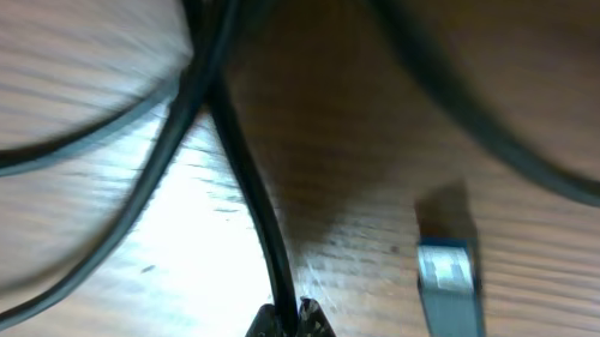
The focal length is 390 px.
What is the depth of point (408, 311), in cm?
10.9
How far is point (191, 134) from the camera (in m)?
0.086
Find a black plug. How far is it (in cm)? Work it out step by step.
Pixel: (448, 281)
Edges: (428, 330), (483, 325)
Apparent size = sqrt((483 - 428)^2 + (330 - 325)^2) = 55 px
Actual size: about 1.5 cm
Distance = focal length * actual size / apparent size = 390 * 1.5 / 55 = 10.6 cm
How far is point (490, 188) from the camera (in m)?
0.090
